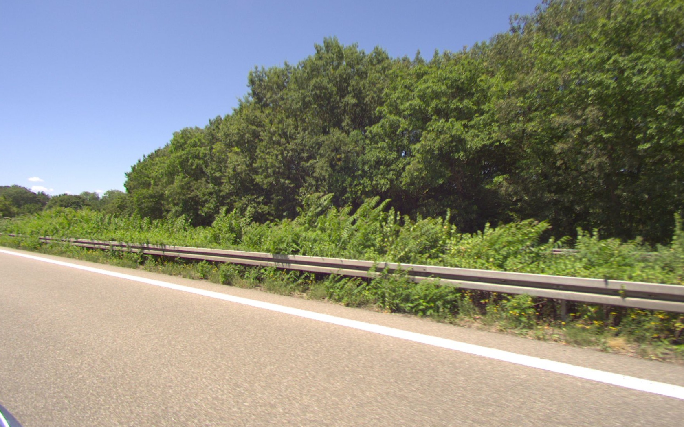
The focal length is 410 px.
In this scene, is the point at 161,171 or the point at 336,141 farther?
the point at 161,171

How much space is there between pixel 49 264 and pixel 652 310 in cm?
1644

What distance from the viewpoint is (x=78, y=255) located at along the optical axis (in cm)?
1595

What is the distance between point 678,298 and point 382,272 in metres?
3.89

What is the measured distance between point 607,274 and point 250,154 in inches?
1947

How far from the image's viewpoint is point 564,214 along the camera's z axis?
1207 inches

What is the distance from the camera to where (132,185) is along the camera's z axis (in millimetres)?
77128

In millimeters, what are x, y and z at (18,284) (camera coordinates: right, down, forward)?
(-7690, 1642, 9303)

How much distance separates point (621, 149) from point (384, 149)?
632 inches

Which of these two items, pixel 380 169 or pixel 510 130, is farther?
pixel 380 169

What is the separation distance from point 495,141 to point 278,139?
68.7ft

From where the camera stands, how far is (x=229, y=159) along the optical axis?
1945 inches

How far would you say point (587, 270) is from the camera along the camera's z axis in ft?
18.8

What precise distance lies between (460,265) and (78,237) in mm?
16538

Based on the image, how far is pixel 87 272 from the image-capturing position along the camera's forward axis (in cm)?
1160

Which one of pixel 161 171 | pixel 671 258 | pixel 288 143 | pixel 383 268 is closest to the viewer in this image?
pixel 671 258

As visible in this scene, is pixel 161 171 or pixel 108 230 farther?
pixel 161 171

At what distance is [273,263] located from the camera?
8.93m

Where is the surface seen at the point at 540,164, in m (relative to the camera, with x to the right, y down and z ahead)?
(13.08, -3.17, 27.47)

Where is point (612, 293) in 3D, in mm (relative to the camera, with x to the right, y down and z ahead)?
(3282, 949, 5104)

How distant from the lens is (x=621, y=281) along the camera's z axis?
5037 millimetres

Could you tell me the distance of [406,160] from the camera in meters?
32.8

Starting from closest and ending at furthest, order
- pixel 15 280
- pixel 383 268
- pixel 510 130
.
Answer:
pixel 383 268 < pixel 15 280 < pixel 510 130
